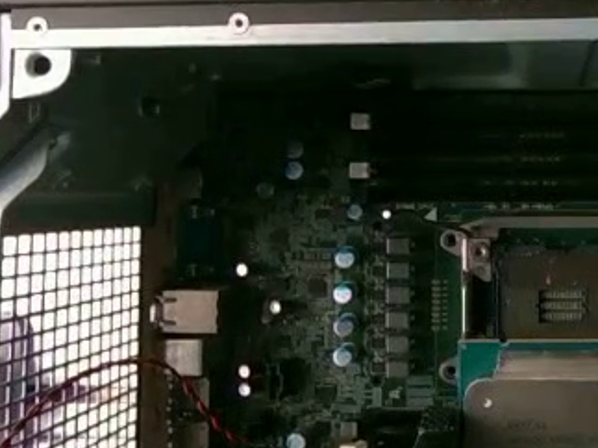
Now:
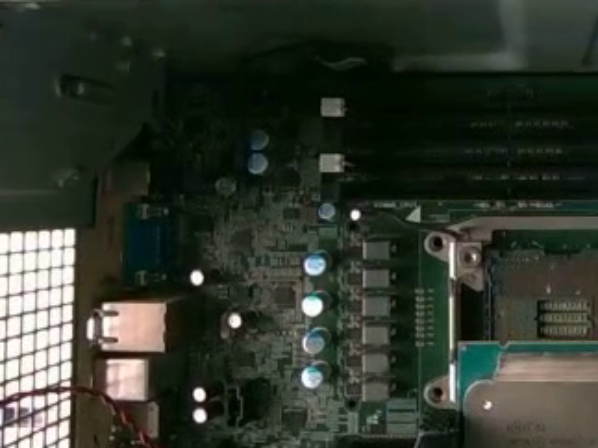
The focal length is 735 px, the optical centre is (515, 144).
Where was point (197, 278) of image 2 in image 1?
[242, 270]
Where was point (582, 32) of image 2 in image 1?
[577, 60]
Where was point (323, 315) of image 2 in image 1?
[351, 302]
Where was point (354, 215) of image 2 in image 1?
[380, 215]
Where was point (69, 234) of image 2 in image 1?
[136, 231]
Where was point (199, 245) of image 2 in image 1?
[242, 241]
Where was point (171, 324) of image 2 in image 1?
[221, 310]
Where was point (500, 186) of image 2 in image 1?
[506, 189]
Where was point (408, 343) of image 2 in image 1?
[425, 327]
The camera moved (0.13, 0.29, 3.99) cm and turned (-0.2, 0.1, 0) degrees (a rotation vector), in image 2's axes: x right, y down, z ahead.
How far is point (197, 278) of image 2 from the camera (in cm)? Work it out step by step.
In image 1: (242, 270)
Lens distortion: small
Corrected for the turn = (242, 270) rotated by (0.2, -0.1, 0) degrees = (241, 267)
Parallax in x = 241 − 197 = 44 px
Pixels from centre = 241 − 515 = -274 px
Depth = (focal length × move right − pixels from centre × move ahead) / parallax = (735 × 0.13 − (-274) × 3.99) / 44 = (95.55 − (-1093.26)) / 44 = 1188.81 / 44 = 27.0 cm
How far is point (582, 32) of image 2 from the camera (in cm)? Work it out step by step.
In image 1: (577, 60)
Lens distortion: small
Corrected for the turn = (577, 60) rotated by (0.2, -0.1, 0) degrees = (576, 57)
Parallax in y = 57 − 32 = 25 px
Pixels from centre = 57 − 144 = -87 px
Depth = (focal length × move down − pixels from centre × move ahead) / parallax = (735 × 0.29 − (-87) × 3.99) / 25 = (213.15 − (-347.13)) / 25 = 560.28 / 25 = 22.4 cm
